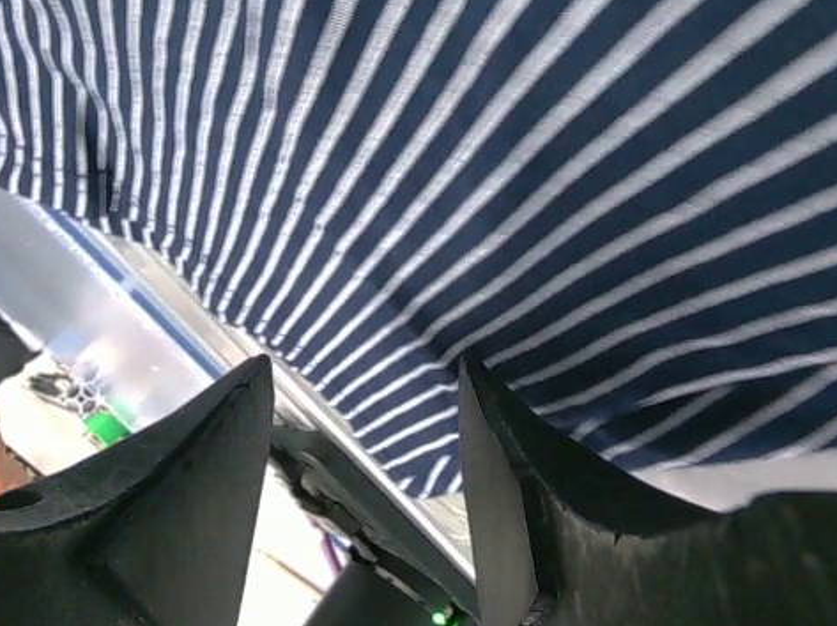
[INFO] sideways offset of the fabric at (583, 128) from fingertips: right 30 mm
